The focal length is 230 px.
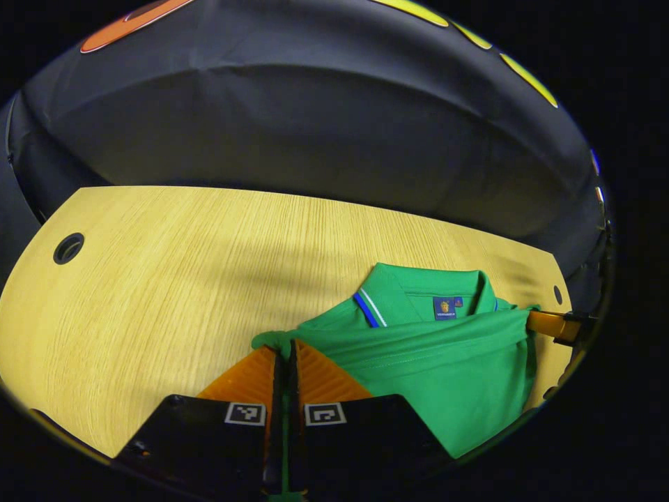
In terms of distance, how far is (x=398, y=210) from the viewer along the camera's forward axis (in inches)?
11.64

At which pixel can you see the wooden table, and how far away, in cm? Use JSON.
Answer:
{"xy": [161, 278], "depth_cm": 14.7}

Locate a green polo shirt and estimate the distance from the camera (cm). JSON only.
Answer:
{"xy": [439, 362], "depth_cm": 15.1}

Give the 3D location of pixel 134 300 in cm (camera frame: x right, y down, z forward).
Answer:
(-16.3, 4.7, 12.5)

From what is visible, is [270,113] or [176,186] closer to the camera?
[270,113]

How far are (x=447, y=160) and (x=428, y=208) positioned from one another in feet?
0.288

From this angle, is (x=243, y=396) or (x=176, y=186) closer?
(x=243, y=396)

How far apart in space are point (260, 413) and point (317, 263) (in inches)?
6.12

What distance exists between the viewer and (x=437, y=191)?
263mm

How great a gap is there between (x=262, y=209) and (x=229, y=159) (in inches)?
3.19

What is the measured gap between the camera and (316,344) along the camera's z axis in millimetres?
144

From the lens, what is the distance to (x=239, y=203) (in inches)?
9.16

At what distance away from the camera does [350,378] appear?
0.308ft

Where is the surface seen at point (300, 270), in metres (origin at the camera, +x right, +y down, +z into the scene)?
(-0.030, 0.020, 0.191)

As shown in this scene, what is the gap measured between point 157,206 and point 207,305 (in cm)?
16.9

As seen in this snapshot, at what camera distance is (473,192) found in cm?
25.4

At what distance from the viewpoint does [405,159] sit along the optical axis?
231mm

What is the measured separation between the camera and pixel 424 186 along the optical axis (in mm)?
261

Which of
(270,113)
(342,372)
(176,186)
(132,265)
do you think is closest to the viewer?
(342,372)
